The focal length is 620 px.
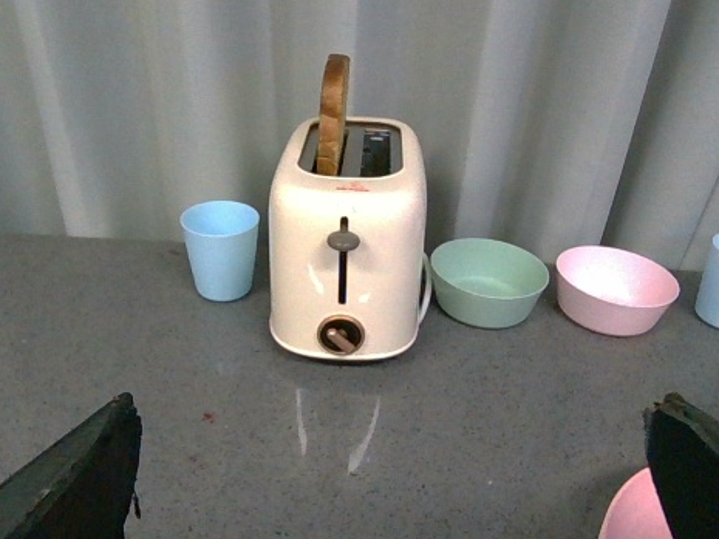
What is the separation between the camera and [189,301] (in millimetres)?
628

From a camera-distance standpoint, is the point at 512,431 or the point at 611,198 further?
the point at 611,198

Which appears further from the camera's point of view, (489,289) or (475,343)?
(489,289)

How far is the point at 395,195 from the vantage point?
1.556 feet

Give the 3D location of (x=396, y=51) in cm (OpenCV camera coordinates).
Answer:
(3.8, -22.7, 65.0)

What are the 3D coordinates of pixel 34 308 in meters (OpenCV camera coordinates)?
(-0.326, 0.039, 0.605)

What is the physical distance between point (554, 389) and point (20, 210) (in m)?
0.645

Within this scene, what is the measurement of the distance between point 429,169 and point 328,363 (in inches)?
10.68

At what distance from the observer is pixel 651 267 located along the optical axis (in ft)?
2.148

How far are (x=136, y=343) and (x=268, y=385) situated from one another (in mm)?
137

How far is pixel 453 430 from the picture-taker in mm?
489

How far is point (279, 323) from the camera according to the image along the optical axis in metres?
0.535

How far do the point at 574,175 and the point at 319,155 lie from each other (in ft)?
0.987

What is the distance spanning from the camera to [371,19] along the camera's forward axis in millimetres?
620

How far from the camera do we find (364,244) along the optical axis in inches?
18.55

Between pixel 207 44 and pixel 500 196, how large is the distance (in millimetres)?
355

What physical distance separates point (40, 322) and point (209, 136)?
25.4 centimetres

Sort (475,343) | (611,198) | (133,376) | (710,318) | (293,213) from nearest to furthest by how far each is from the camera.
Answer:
(293,213), (133,376), (475,343), (710,318), (611,198)

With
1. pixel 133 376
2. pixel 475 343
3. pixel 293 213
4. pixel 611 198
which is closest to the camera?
pixel 293 213

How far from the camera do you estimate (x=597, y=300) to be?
0.599m

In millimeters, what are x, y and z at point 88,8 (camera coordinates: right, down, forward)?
(-272, -263, 614)

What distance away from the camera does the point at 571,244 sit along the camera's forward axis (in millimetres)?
709

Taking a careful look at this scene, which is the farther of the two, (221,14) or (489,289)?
(489,289)
